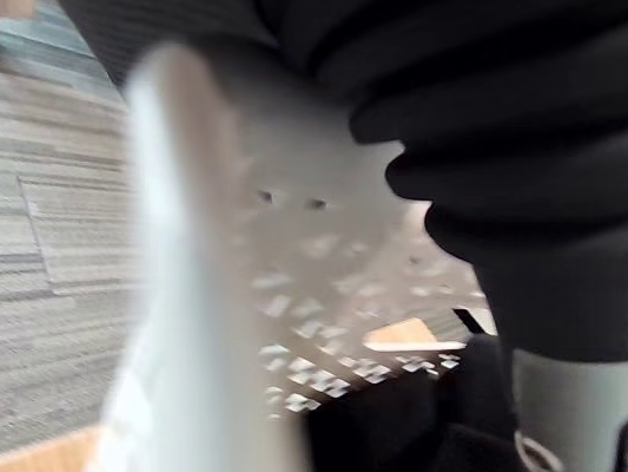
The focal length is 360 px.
How far off is the surface at (219, 360) from whoever took this picture, in cm?
6.3 cm
is the surface at (308, 284) behind the surface at (189, 332) depth-wise
yep
Quick sanity check: the surface at (223, 309) more than 2.6 cm out from the camera?
yep
What's the depth of the surface at (302, 135) in this frame, in cm?
5.9 cm
how far away is the surface at (481, 234) from the camera in this shot
Give it in cm.
6.0 cm
